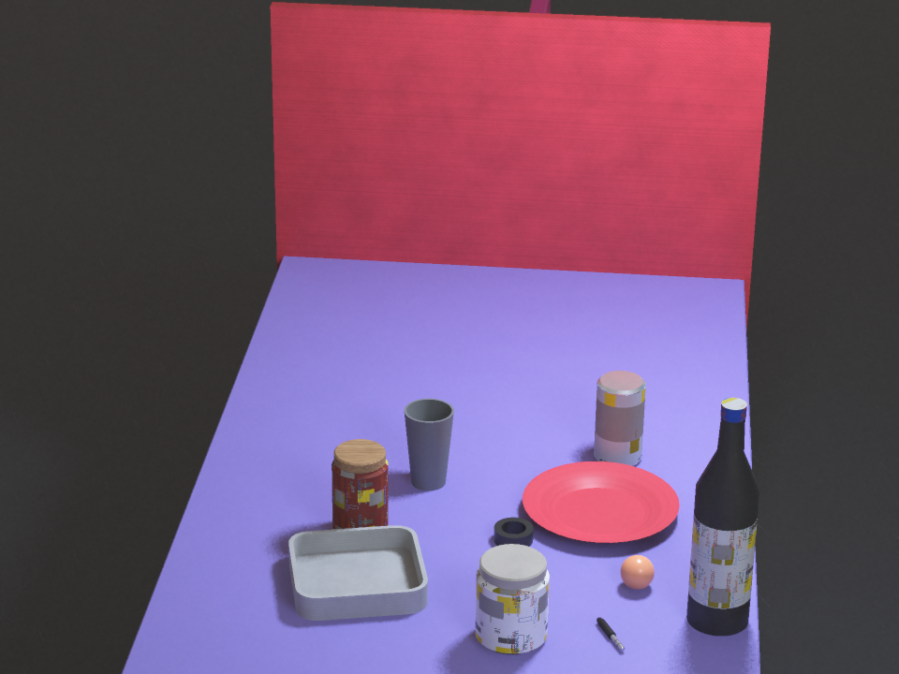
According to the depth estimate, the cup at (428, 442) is 3.00 meters from the camera.
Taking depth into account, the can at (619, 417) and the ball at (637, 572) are 0.31 meters apart.
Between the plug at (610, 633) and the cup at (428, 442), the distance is 0.41 meters.
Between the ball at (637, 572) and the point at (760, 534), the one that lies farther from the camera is the point at (760, 534).
